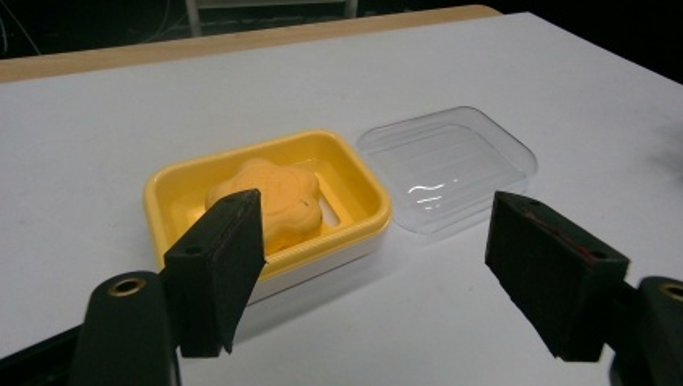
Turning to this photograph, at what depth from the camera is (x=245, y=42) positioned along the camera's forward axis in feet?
1.442

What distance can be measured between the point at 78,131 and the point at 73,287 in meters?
0.147

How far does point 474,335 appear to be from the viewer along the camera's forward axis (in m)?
0.195

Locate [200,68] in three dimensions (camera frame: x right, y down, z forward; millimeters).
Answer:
(-144, -128, 356)

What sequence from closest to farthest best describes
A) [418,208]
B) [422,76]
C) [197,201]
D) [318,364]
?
[318,364] < [197,201] < [418,208] < [422,76]

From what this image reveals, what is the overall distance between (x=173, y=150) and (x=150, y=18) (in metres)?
1.677

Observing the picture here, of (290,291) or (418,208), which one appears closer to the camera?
(290,291)

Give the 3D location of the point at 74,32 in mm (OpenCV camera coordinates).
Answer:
(-1177, -709, 1529)

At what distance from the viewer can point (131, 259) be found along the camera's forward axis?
20.6 centimetres

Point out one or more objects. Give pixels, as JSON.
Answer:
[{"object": "orange flower-shaped soap", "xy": [266, 197]}]

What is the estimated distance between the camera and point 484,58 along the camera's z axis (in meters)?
0.435

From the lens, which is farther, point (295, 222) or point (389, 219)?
point (389, 219)

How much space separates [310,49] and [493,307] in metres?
0.336

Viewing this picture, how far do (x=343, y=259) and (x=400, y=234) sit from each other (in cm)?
5.3

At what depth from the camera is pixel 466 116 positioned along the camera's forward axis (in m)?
0.342

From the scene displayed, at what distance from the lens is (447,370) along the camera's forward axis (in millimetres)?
180

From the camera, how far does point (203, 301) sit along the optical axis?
66 mm

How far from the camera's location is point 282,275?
0.588ft
